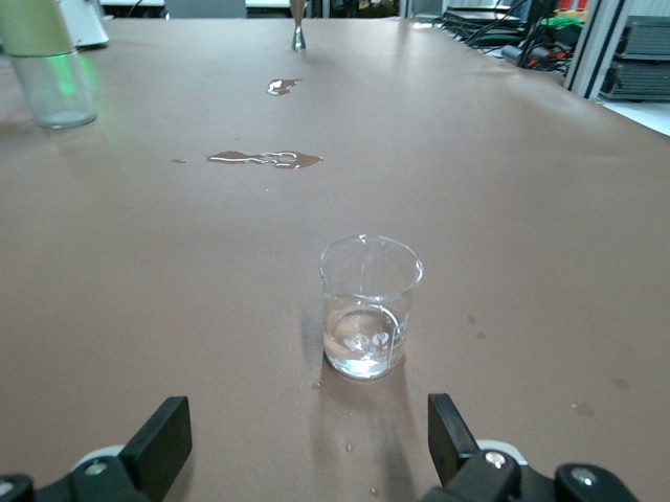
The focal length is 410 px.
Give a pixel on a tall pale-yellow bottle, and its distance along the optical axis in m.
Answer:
(47,58), 0.471 m

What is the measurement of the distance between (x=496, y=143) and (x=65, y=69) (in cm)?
53.8

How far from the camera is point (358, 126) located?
542 mm

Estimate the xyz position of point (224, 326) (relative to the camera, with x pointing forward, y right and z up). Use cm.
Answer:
(24.3, -6.8, -4.5)

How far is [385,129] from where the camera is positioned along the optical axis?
53.2 cm

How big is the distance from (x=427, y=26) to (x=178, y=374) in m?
1.525

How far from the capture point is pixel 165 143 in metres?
0.480

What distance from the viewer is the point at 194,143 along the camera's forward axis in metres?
0.479

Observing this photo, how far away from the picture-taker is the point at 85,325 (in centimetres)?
24.2

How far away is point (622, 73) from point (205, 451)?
842 millimetres

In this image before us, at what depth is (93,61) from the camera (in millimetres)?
862

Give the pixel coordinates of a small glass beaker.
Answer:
[369, 303]

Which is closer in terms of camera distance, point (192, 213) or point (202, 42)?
point (192, 213)

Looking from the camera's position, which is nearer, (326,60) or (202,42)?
(326,60)

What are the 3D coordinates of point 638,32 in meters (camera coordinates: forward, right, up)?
(0.655, 0.490, 0.358)

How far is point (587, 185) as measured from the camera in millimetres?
406

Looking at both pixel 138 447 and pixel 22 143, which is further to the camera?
pixel 22 143

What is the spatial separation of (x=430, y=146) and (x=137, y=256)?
0.346 m

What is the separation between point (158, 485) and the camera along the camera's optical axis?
0.121 meters
